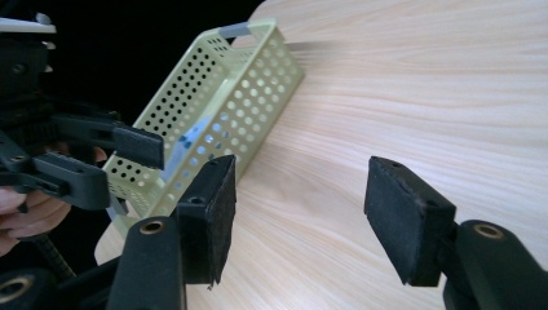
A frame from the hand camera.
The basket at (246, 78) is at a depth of 12.7 inches.
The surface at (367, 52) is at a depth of 12.7 inches.
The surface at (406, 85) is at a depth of 10.6 inches.
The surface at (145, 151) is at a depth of 7.9 inches.
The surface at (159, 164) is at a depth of 7.9 inches.
